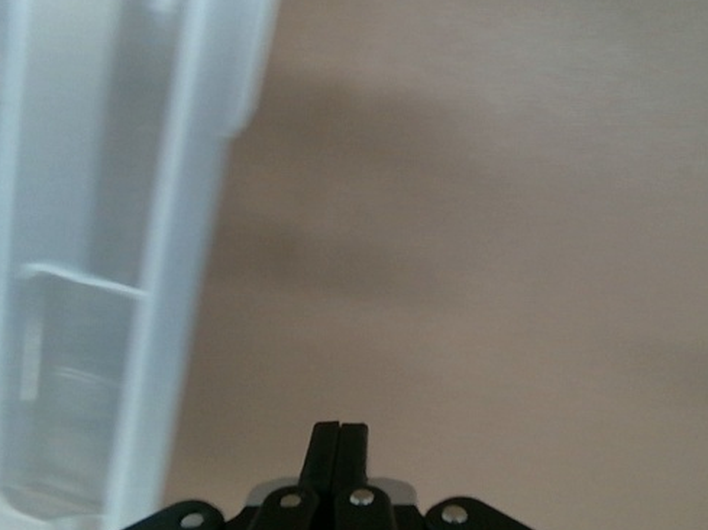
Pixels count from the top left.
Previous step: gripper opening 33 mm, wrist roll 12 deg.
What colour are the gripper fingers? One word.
Black

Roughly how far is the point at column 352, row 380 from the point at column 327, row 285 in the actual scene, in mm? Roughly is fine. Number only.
63

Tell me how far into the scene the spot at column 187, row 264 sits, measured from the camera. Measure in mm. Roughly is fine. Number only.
342

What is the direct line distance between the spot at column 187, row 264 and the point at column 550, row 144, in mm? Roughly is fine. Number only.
221

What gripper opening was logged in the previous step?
The gripper opening was logged as 33 mm.

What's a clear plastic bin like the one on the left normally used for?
It's normally used for storing or carrying things.

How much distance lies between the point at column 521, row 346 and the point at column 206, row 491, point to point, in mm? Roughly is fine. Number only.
235

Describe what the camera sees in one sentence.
A blurry view of a translucent plastic container on the left over a plain brownish surface, with a closed black gripper at the bottom edge.

